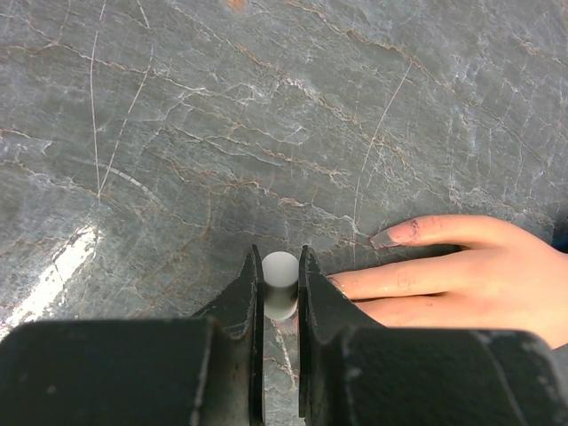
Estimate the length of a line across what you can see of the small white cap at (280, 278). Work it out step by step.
True size ≈ 2.8 cm
Opposite edges: (279, 251), (284, 319)
Apparent size = √((284 - 279)² + (319 - 251)²) = 68 px
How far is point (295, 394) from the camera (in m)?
0.169
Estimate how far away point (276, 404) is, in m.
0.165
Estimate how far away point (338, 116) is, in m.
0.194
